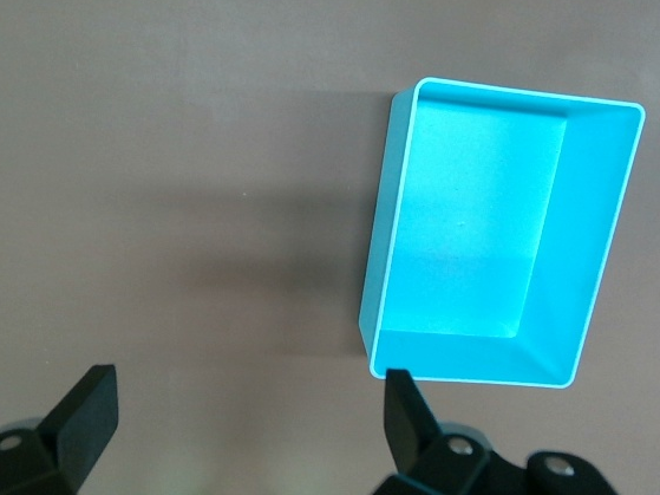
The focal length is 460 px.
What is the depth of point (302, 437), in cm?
62.4
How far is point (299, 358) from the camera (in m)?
0.598
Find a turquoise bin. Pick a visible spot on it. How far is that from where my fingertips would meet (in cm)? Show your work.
Where the fingertips would meet: pixel (255, 379), depth ~ 16.4 cm
Turquoise bin: pixel (503, 181), depth ~ 56.1 cm
Forward = object depth - fingertip depth = 56.1 - 16.4 = 39.7 cm
Right of the fingertips ~ 28.0 cm
Down from the fingertips ~ -9.9 cm
Distance = sqrt(forward**2 + right**2 + down**2) = sqrt(39.7**2 + 28.0**2 + (-9.9)**2) = 49.6 cm
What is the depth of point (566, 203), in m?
0.541
